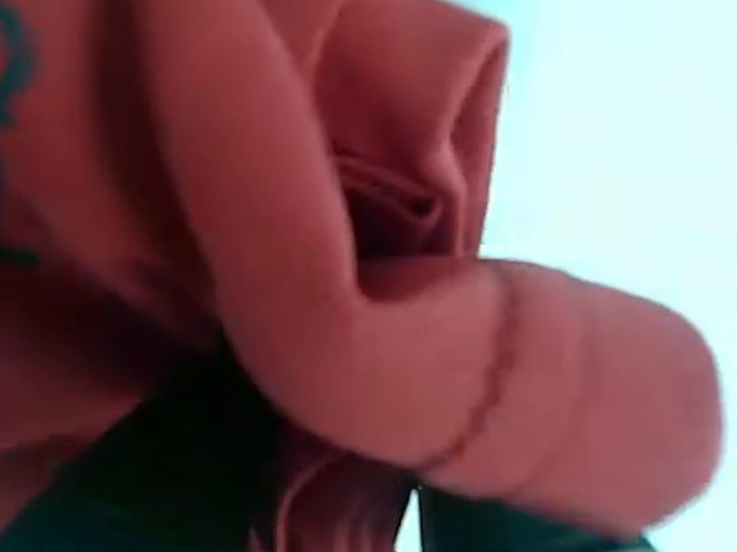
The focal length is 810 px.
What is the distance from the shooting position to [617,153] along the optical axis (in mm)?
103

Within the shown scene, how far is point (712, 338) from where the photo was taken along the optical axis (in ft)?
0.391

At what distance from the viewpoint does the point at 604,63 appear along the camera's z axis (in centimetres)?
9.6

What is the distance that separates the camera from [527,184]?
106 mm

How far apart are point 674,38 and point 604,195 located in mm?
22

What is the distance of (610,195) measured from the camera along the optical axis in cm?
10.6

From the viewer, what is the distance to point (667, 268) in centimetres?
11.3

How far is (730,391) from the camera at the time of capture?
0.125 metres

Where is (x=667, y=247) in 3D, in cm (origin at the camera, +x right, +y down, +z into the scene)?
(4.0, -0.4, 11.1)

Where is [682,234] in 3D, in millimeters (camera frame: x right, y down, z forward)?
(42, -6, 109)

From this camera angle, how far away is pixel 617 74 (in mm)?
97

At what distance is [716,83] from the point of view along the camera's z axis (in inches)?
3.80

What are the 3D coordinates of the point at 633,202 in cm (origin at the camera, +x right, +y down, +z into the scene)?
(3.4, -1.0, 10.7)
